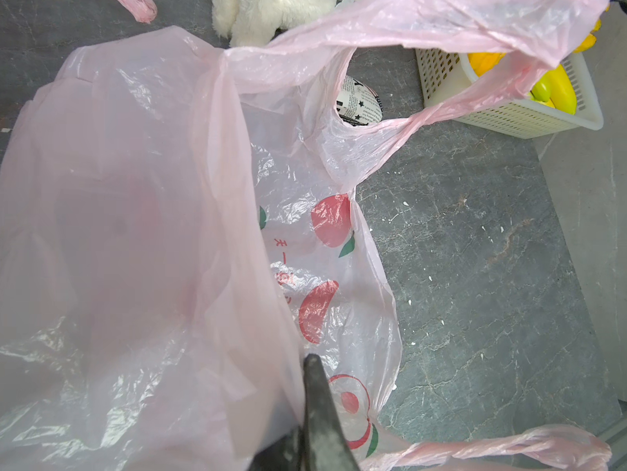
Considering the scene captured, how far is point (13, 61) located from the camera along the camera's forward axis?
0.236 m

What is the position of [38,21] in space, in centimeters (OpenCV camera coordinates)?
(-28.4, -20.6, 25.1)

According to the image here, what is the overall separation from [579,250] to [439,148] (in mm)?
401

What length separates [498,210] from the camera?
0.479m

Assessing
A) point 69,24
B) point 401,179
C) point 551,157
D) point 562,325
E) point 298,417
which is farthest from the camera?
point 551,157

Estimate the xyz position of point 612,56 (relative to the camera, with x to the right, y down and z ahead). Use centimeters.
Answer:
(57.4, -32.1, 51.2)

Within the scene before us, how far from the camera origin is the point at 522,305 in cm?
45.0

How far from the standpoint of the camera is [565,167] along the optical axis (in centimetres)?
58.2

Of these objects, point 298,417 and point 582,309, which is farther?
point 582,309

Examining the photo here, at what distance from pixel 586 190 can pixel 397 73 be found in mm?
463

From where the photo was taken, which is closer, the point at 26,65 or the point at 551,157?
the point at 26,65

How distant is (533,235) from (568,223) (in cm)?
16.1

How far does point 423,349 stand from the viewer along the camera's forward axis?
0.354m

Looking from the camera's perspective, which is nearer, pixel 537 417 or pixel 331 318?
pixel 331 318

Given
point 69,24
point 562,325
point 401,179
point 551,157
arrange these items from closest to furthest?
point 69,24
point 401,179
point 562,325
point 551,157

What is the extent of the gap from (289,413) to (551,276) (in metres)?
0.617

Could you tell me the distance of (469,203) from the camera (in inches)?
17.77

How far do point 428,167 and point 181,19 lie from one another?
1.313 ft

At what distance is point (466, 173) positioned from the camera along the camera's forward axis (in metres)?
0.465

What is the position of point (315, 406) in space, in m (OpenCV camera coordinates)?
(0.000, 0.039, 0.066)

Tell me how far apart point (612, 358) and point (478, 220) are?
1.329 ft

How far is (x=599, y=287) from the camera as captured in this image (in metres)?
0.551

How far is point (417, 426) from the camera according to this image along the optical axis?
0.328m
